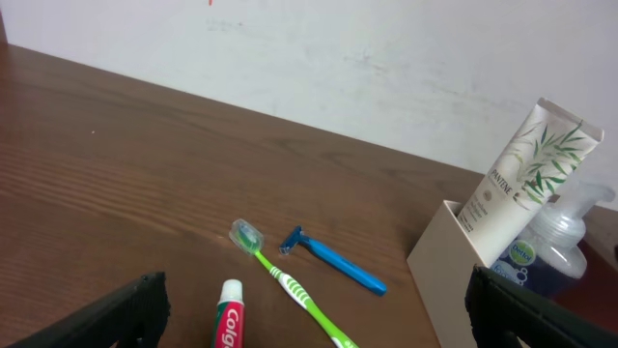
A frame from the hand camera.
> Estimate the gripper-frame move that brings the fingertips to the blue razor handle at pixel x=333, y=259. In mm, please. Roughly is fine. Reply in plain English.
It's 23 mm right, 148 mm down and 181 mm forward in the gripper's frame.
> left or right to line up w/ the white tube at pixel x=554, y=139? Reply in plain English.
Right, judging by the image.
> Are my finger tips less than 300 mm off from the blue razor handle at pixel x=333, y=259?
Yes.
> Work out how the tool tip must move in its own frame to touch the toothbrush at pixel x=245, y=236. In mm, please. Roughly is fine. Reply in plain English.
In the end effector's own frame, reaching the toothbrush at pixel x=245, y=236 takes a move of 66 mm left, 121 mm down and 185 mm forward.
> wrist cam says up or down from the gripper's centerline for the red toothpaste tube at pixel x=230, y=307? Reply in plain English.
Direction: down.
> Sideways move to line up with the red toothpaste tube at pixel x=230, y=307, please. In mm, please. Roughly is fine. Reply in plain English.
62 mm left or so.
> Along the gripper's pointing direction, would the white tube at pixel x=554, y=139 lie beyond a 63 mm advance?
Yes.
